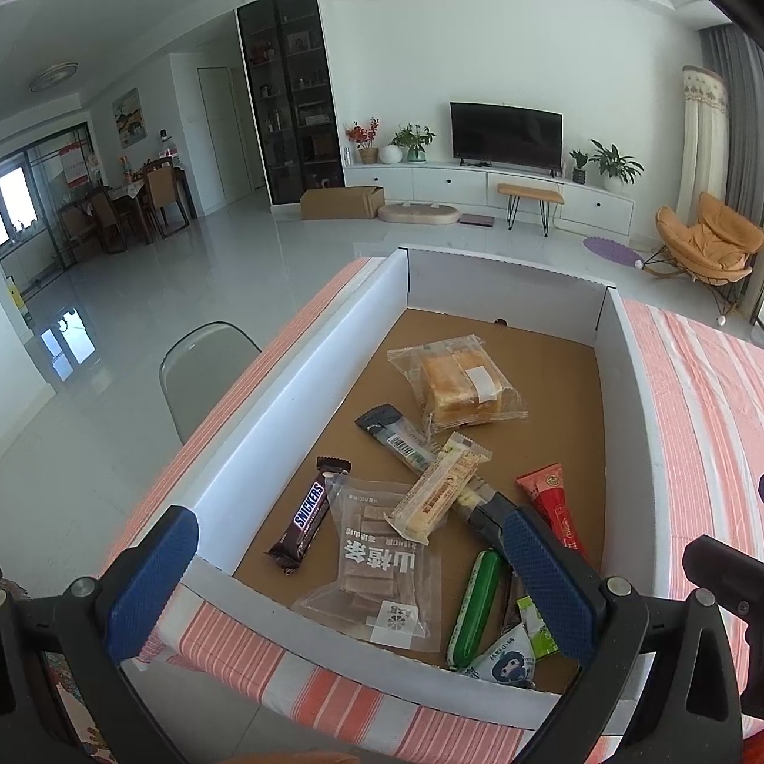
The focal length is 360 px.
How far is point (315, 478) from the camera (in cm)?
33.1
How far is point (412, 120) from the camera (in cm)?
221.4
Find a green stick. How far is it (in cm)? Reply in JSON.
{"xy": [475, 605], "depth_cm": 21.6}
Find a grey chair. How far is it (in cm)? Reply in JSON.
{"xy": [202, 364], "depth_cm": 73.9}
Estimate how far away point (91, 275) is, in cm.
292.1
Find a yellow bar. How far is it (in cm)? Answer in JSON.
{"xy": [440, 488], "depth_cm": 27.1}
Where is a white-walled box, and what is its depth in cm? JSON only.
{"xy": [284, 399], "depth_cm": 28.6}
